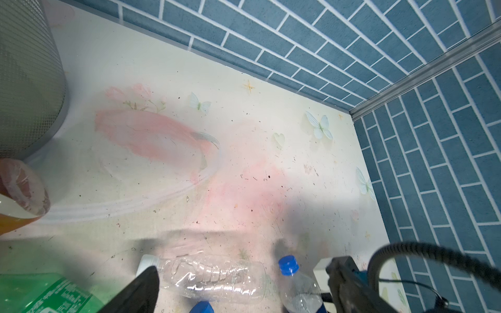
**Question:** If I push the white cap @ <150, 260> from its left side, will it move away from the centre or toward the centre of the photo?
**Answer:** Toward the centre.

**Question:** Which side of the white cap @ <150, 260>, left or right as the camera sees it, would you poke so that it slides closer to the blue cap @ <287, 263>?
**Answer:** Left.

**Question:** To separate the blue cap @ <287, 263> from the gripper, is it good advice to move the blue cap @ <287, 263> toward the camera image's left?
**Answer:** No.

